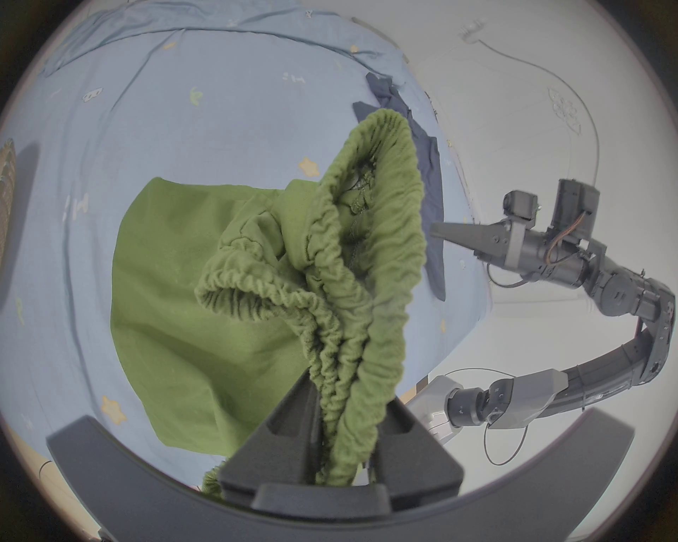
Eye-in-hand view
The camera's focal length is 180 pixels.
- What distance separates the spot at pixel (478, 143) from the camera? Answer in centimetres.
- It's 55.6 cm away.
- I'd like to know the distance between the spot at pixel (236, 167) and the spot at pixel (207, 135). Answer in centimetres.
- It's about 7.0 cm.
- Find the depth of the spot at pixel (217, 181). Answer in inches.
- Approximately 7.3 in.
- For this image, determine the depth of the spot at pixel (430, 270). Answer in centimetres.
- Roughly 38.4 cm.
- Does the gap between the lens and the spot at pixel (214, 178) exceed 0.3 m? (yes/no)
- No
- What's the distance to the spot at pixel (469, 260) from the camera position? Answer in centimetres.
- It's about 55.4 cm away.
